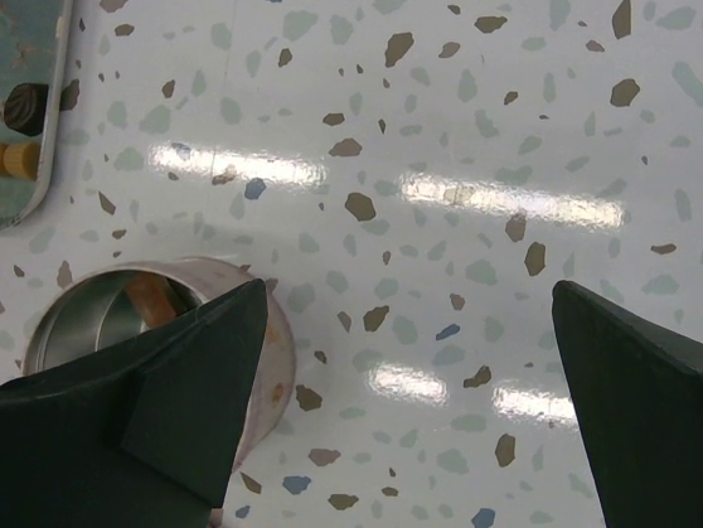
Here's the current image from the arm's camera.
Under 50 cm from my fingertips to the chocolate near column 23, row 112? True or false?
True
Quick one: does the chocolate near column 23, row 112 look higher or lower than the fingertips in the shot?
Higher
